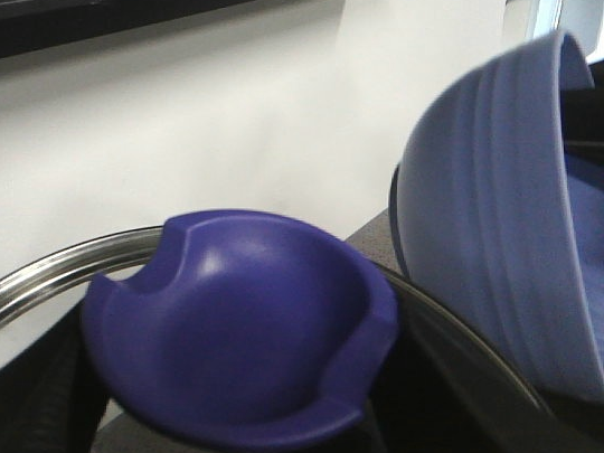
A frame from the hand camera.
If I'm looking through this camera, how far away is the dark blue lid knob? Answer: approx. 10.6 cm
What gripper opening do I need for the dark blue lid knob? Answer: approx. 5.0 cm
